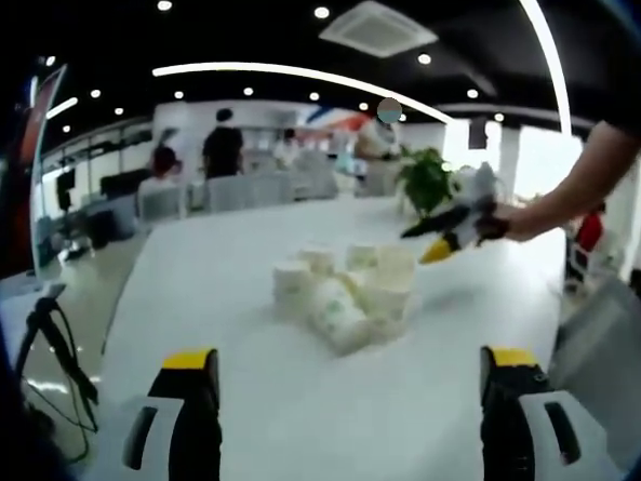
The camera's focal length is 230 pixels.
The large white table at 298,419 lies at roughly 17.4 cm from the camera.
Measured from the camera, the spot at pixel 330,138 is 519.3 cm away.
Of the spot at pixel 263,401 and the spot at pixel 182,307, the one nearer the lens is the spot at pixel 263,401.
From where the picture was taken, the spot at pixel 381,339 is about 28.5 cm away.
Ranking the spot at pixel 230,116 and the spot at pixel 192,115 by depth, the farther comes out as the spot at pixel 192,115.
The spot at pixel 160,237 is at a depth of 69.0 cm.
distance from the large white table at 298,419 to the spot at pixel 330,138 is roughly 566.6 cm
